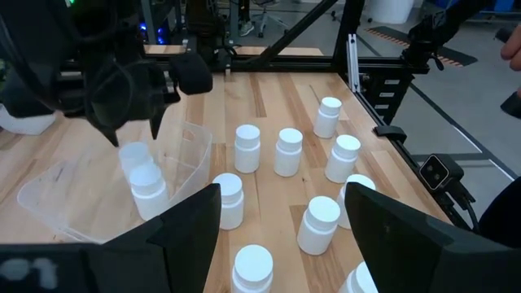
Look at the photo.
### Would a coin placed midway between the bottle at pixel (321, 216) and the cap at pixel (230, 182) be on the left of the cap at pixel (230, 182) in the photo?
no

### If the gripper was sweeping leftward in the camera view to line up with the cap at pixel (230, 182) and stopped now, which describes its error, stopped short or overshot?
stopped short

